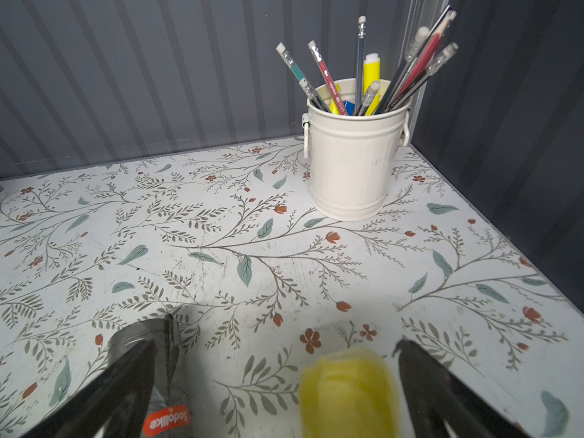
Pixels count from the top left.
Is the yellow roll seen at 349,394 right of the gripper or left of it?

right

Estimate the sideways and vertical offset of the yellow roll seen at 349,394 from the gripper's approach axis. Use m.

0.038 m to the right, 0.053 m down

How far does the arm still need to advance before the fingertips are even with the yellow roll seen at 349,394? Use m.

about 0.016 m

